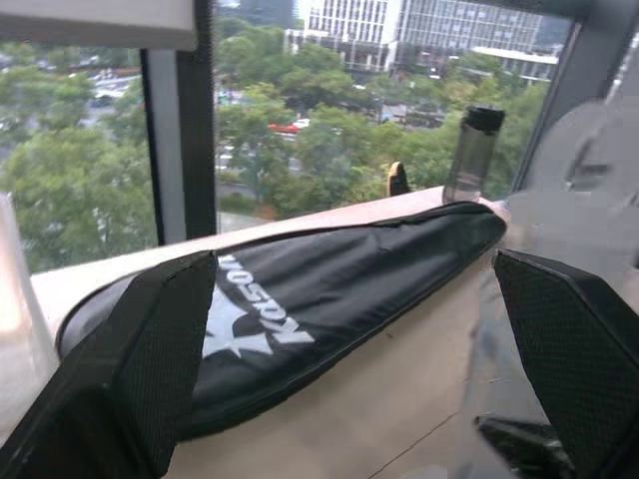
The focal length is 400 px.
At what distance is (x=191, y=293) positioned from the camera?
0.09 meters

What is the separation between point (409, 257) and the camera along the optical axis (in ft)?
1.51

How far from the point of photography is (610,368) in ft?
0.21

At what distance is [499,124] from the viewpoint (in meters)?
0.65

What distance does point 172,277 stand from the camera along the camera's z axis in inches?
3.02

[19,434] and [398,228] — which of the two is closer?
[19,434]

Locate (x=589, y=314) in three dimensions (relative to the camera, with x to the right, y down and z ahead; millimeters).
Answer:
(46, 12, 67)

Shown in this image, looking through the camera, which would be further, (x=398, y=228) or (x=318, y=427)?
(x=398, y=228)

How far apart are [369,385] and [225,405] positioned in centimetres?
12.3

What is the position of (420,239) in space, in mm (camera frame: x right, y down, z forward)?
(124, -5, 490)

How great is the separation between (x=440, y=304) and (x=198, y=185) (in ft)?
1.50

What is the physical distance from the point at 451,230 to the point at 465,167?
0.20 m

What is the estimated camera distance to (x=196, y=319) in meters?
0.09

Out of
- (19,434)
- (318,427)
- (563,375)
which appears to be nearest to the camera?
(19,434)

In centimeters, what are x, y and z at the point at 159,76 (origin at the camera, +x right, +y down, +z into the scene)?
(-26.4, -27.4, 64.5)

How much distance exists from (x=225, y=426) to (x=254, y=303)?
10.3 cm

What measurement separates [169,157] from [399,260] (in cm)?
48.2

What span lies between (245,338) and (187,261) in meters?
0.24

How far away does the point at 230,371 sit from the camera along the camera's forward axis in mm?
289

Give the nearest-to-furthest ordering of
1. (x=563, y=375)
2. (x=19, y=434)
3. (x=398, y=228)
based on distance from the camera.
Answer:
(x=19, y=434) < (x=563, y=375) < (x=398, y=228)

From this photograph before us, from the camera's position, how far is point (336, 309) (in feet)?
1.19

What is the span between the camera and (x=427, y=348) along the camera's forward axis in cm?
37.8

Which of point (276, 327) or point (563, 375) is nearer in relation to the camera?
point (563, 375)
